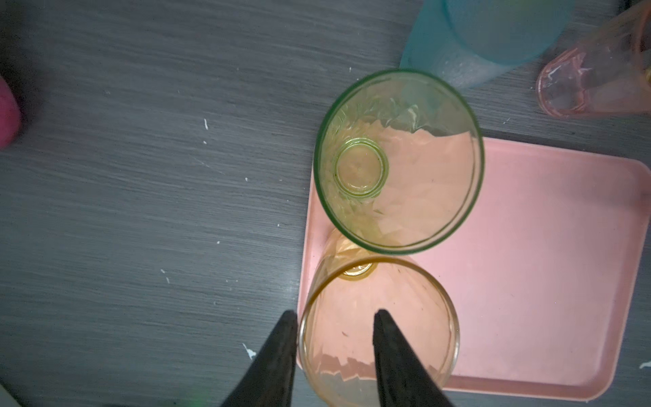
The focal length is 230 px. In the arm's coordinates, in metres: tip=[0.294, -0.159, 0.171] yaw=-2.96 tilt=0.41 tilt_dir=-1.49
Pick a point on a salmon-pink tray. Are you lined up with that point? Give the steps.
Salmon-pink tray: pixel (534, 269)
Going straight down, the gripper lands at: (323, 236)
Error right in the picture ≈ 0.246 m
Error up in the picture ≈ -0.039 m
Picture right, in the arm's axes = (cos(yaw), sin(yaw)) = (cos(-2.96), sin(-2.96)) = (-0.984, -0.181)
Picture up, in the arm's axes = (-sin(yaw), cos(yaw)) = (0.181, -0.984)
Move = error right * picture right + error up * picture up = 0.246 * (-0.984, -0.181) + (-0.039) * (0.181, -0.984) = (-0.249, -0.006) m
New position = tip + move = (0.294, -0.159) + (-0.249, -0.006) = (0.045, -0.165) m
Length of the move = sqrt((-0.249)^2 + (-0.006)^2) = 0.249 m
Lined up (within 0.02 m)? 0.249 >= 0.02, so no
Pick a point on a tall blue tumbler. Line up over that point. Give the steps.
Tall blue tumbler: pixel (471, 40)
Going straight down, the gripper lands at: (323, 236)
Error right in the picture ≈ 0.083 m
Error up in the picture ≈ 0.132 m
Picture right, in the arm's axes = (cos(yaw), sin(yaw)) = (cos(-2.96), sin(-2.96)) = (-0.984, -0.181)
Picture up, in the arm's axes = (-sin(yaw), cos(yaw)) = (0.181, -0.984)
Move = error right * picture right + error up * picture up = 0.083 * (-0.984, -0.181) + 0.132 * (0.181, -0.984) = (-0.058, -0.145) m
New position = tip + move = (0.294, -0.159) + (-0.058, -0.145) = (0.236, -0.304) m
Length of the move = sqrt((-0.058)^2 + (-0.145)^2) = 0.156 m
Already lined up (within 0.02 m)? 0.156 >= 0.02, so no
